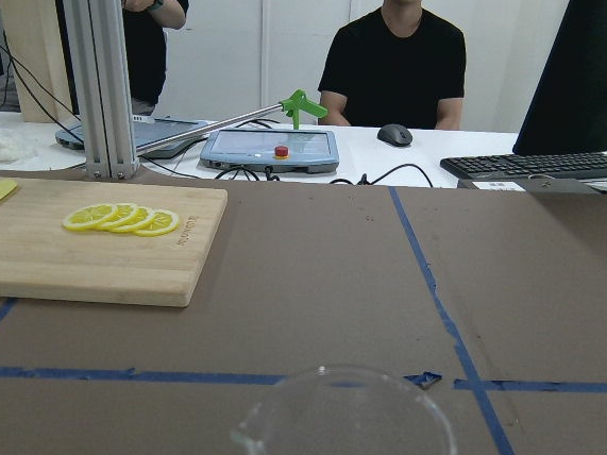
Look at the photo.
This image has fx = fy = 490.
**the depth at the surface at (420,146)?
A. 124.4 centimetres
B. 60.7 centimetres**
A.

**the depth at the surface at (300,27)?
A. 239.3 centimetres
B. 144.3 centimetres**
A.

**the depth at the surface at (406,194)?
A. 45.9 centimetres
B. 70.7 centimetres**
B.

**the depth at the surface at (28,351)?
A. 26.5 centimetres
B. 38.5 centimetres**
B.

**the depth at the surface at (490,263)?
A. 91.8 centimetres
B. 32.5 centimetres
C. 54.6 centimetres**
C.

